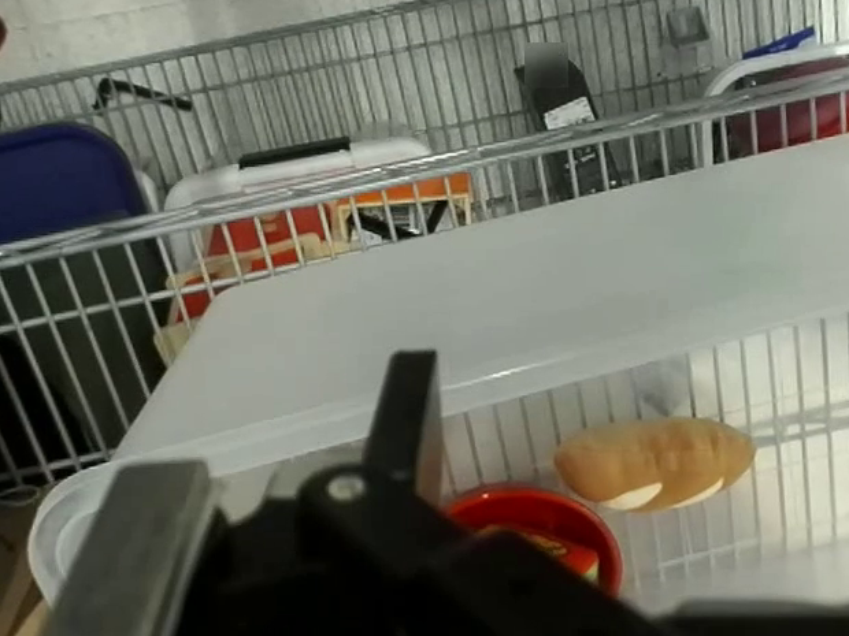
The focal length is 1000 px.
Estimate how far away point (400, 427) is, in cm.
13.0
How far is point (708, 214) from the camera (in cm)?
56.0
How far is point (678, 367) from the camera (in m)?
0.71
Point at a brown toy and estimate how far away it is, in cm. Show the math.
Location: (653, 461)
Opposite edges: (557, 474), (754, 454)
Apparent size = √((754 - 557)² + (474 - 454)²) = 198 px
True size ≈ 13.9 cm
Depth = focal length · true size / apparent size = 1000 · 13.9 / 198 = 70.2 cm
